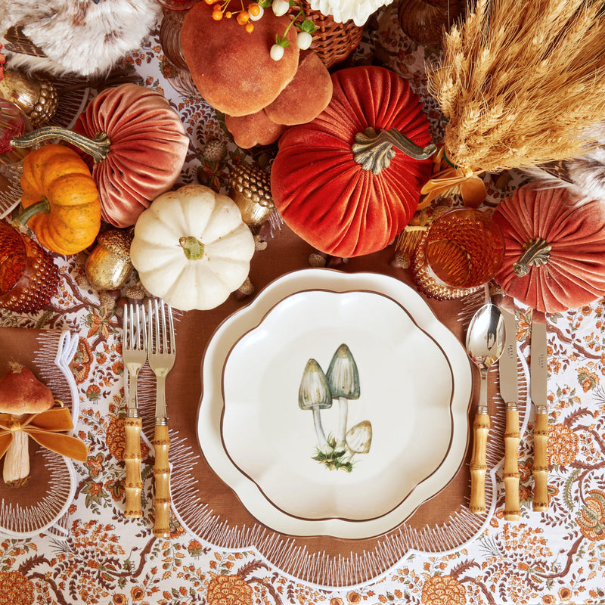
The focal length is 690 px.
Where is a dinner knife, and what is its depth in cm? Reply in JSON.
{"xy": [510, 419], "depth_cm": 67.7}
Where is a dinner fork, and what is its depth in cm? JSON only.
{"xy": [161, 435], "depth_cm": 65.7}
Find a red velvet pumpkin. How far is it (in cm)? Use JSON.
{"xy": [336, 172], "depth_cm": 59.1}
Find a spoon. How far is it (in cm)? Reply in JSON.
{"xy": [483, 360], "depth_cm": 67.7}
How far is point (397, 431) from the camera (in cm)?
68.8
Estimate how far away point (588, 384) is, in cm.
69.6
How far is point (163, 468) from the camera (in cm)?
65.6
